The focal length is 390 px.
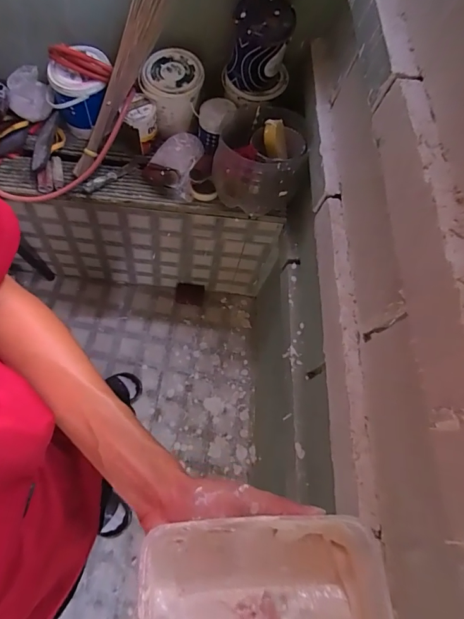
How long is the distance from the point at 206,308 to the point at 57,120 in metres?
0.852

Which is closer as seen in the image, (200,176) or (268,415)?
(200,176)

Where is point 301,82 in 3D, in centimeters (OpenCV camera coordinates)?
(18.5, -65.8, 107.8)

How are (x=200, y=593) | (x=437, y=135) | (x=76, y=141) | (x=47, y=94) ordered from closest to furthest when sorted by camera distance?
(x=200, y=593), (x=437, y=135), (x=47, y=94), (x=76, y=141)

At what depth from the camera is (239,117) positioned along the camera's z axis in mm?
991

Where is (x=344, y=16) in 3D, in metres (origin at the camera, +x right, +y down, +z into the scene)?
(0.270, -0.738, 0.938)

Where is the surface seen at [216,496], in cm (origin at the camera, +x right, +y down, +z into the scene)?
(-1.8, 14.4, 32.7)

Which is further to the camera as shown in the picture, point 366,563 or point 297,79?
point 297,79

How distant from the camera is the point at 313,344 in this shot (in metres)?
0.994

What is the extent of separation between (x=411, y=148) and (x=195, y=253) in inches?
33.84

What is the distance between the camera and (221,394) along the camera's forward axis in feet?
4.752

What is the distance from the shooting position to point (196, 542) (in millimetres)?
323

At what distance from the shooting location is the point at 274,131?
96.5 centimetres

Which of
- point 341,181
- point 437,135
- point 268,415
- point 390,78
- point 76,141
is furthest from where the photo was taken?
point 268,415

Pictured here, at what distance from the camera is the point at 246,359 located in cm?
150.4

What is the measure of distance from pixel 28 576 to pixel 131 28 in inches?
45.73

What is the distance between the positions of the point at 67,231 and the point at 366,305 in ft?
3.071

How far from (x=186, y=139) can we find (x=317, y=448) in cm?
84.9

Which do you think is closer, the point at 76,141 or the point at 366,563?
the point at 366,563

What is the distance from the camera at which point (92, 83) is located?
3.097 ft

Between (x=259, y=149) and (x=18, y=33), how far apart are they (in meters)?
0.824

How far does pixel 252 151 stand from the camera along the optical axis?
38.30 inches

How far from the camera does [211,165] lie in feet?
3.566
